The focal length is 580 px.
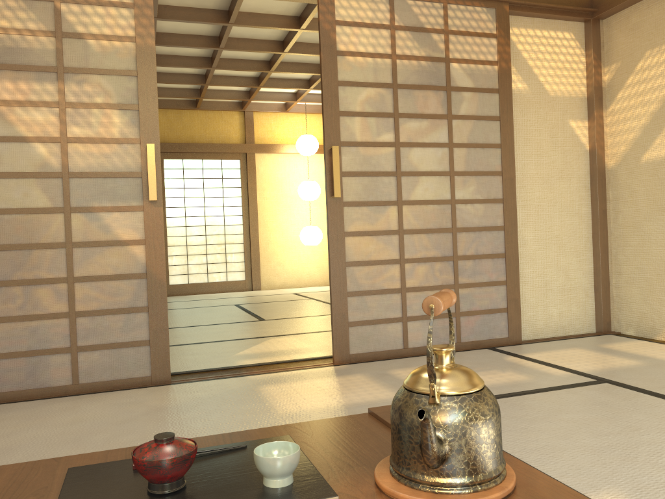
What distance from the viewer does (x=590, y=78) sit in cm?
410

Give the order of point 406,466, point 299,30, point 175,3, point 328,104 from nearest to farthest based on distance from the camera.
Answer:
1. point 406,466
2. point 328,104
3. point 175,3
4. point 299,30

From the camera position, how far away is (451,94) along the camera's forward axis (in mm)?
3672

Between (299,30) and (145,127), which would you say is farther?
(299,30)

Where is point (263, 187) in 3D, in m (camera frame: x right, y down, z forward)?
(-1.12, -1.01, 9.40)

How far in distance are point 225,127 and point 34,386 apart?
682cm

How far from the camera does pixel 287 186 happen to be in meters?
9.52

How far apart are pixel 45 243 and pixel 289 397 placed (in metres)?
1.47

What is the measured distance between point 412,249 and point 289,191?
20.1ft

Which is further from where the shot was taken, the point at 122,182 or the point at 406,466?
the point at 122,182

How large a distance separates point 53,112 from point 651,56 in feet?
11.9

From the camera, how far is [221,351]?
158 inches

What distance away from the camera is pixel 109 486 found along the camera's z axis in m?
0.92

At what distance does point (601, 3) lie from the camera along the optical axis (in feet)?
13.1

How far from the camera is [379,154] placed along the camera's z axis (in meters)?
3.52

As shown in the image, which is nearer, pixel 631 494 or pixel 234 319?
pixel 631 494

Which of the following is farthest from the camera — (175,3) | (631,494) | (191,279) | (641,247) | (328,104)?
(191,279)

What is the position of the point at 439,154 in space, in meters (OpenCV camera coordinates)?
(0.68, -0.60, 3.65)

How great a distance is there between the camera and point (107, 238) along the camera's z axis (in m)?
3.03

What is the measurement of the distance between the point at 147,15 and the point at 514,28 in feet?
7.91

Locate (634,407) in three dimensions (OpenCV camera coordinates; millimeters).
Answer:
(1229, 640, 2342)

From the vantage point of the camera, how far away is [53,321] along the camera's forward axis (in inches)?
116

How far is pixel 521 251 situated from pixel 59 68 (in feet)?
9.94
